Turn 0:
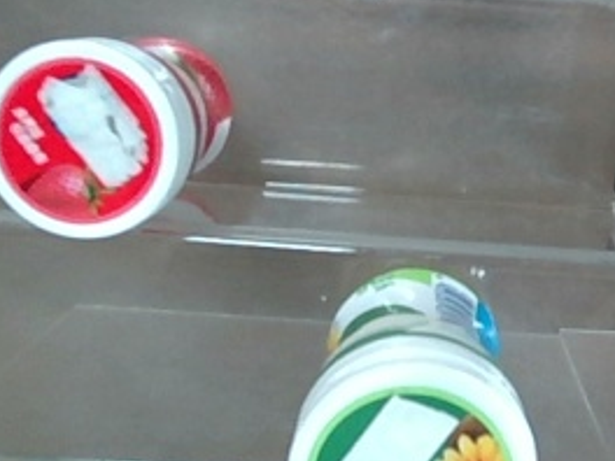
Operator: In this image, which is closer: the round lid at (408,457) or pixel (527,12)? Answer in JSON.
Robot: {"answer": "round lid at (408,457)"}
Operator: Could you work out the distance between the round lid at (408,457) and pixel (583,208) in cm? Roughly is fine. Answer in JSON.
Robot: {"answer_cm": 23}
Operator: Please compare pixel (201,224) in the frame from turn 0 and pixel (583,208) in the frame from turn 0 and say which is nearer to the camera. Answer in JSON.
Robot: {"answer": "pixel (201,224) in the frame from turn 0"}
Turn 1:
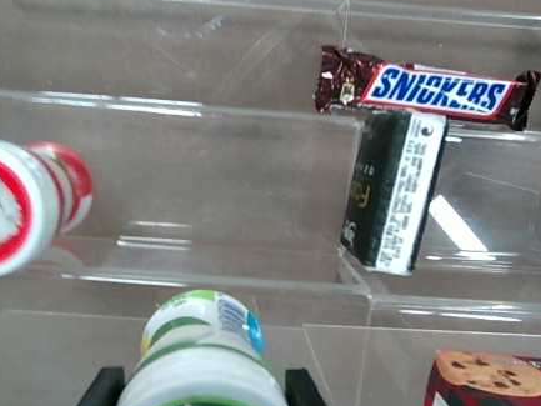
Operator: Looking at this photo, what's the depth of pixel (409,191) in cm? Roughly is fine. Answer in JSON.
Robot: {"answer_cm": 22}
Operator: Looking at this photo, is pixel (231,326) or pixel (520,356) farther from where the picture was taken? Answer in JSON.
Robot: {"answer": "pixel (520,356)"}
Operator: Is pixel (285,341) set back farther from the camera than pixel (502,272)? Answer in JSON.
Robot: {"answer": false}
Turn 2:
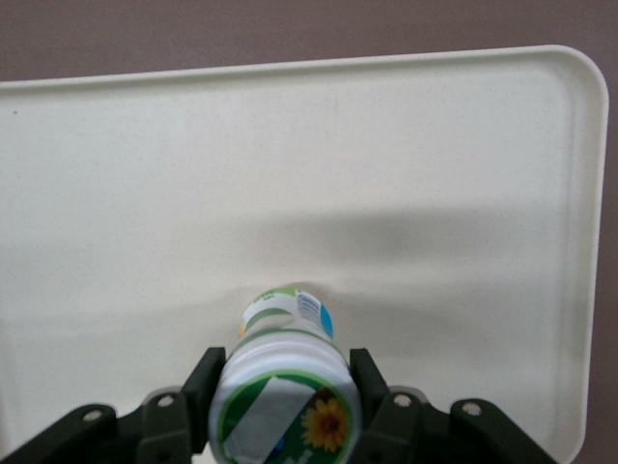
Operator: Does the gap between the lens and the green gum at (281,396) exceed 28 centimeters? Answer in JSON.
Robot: {"answer": false}
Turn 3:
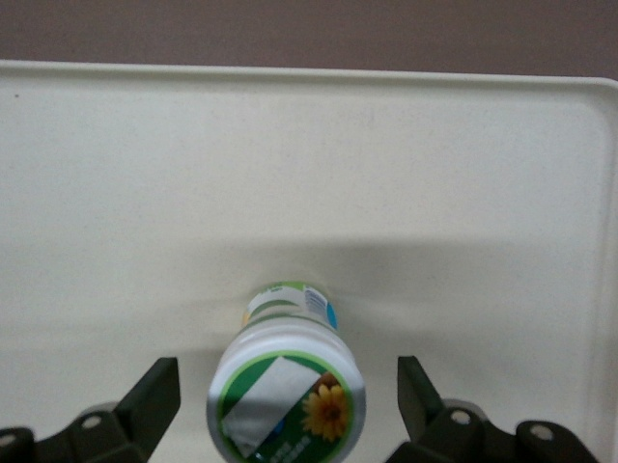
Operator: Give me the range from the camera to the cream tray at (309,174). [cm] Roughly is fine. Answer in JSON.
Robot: {"answer_cm": 20}
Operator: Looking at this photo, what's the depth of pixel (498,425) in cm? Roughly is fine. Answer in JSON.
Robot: {"answer_cm": 22}
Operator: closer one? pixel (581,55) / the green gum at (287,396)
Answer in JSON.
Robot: {"answer": "green gum at (287,396)"}
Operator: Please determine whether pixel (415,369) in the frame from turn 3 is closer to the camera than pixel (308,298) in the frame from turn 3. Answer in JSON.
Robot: {"answer": true}
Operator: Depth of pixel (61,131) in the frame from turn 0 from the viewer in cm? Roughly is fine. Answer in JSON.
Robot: {"answer_cm": 25}
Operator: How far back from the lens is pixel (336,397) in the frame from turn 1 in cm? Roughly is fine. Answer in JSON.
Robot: {"answer_cm": 23}
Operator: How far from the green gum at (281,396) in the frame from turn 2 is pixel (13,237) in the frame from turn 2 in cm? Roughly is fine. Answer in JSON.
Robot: {"answer_cm": 20}
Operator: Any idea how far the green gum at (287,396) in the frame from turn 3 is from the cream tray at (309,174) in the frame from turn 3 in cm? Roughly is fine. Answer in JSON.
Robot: {"answer_cm": 11}
